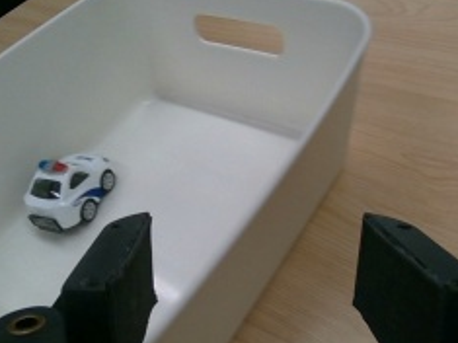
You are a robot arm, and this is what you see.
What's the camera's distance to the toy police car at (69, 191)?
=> 26.8 cm
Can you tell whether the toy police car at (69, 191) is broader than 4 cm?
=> yes
